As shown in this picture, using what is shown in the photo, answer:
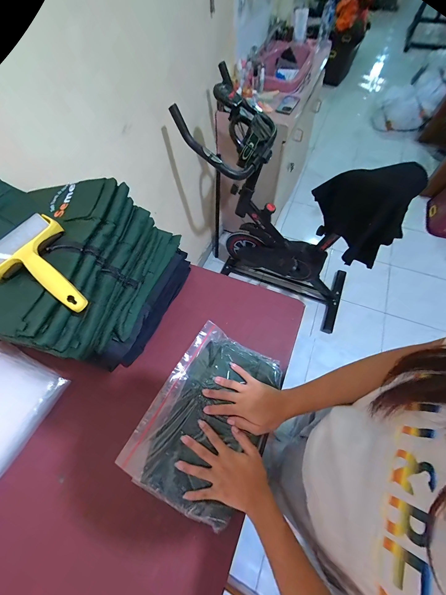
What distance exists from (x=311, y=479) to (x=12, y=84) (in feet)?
4.87

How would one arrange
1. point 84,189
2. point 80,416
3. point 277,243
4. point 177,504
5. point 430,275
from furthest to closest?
point 430,275, point 277,243, point 80,416, point 84,189, point 177,504

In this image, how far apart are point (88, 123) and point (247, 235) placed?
0.86 metres

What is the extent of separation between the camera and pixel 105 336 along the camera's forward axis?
405 mm

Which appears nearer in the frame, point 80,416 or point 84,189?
point 84,189

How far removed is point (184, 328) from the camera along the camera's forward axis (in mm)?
582

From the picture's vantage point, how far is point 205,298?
580mm

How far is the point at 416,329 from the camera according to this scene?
146.5 centimetres

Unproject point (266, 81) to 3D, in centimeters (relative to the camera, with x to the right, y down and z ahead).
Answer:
(23.8, -119.6, 134.4)

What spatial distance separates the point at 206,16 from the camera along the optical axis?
3.183 ft

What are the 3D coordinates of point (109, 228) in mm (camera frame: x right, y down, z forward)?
(-183, -112, 391)

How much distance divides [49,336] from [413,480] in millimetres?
402

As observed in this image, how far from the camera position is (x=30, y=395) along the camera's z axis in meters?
0.49

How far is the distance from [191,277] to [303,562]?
1.666 ft

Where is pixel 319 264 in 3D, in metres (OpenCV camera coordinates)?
(0.520, -0.175, 1.306)

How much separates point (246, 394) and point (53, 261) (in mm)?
374

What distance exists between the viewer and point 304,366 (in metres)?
1.25

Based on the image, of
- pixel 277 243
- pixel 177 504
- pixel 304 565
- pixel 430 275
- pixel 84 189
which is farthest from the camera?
pixel 430 275

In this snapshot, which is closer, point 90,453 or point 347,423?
point 347,423

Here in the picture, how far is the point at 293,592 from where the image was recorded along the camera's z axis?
27.7 centimetres

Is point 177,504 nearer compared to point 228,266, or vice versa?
point 177,504

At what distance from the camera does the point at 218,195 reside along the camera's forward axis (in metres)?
1.52

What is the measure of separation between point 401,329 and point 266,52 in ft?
6.35
